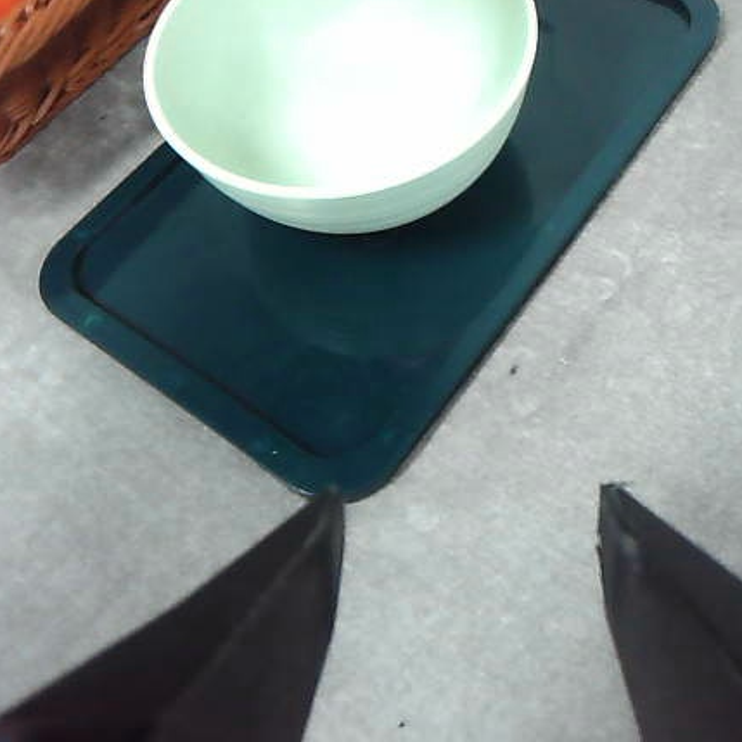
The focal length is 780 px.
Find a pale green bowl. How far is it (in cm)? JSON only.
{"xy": [339, 66], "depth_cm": 31.9}
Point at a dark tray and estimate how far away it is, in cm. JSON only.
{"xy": [320, 348], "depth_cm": 27.7}
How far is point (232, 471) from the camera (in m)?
0.26
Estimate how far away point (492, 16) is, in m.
0.29
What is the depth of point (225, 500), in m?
0.26
